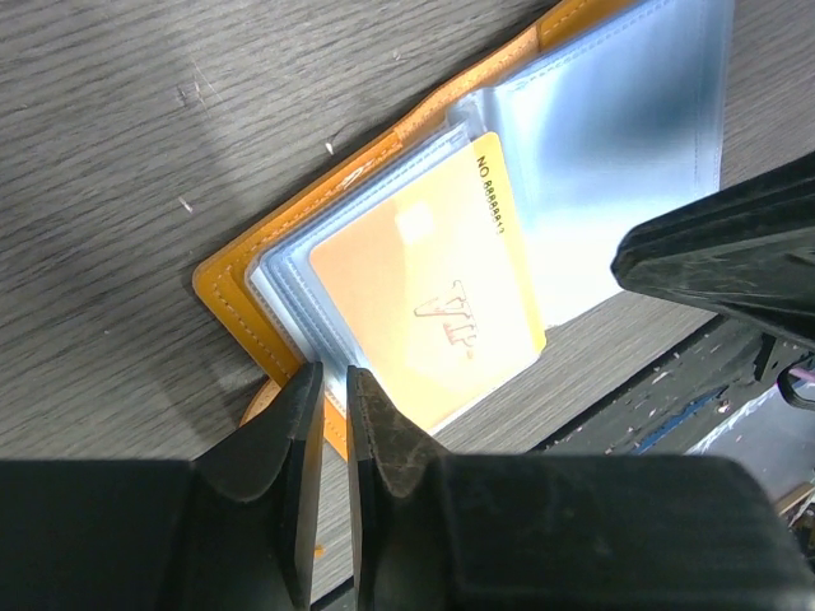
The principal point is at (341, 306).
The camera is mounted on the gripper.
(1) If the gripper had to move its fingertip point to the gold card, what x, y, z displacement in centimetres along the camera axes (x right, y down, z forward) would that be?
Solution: (2.4, -2.8, -0.7)
